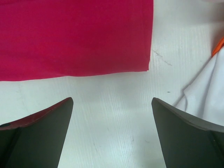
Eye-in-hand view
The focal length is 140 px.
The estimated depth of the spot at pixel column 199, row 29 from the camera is 22.5 centimeters.
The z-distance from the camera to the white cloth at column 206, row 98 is 23.7 centimeters.
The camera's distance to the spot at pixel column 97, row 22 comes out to 22.9 centimeters.
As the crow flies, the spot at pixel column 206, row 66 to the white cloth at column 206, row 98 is 5.5 centimeters.
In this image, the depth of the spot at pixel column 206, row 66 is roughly 23.2 centimeters.
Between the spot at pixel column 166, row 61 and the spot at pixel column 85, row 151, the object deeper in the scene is the spot at pixel column 85, row 151.
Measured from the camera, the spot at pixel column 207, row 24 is 22.2 centimeters away.
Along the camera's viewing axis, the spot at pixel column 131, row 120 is 27.1 centimeters out.
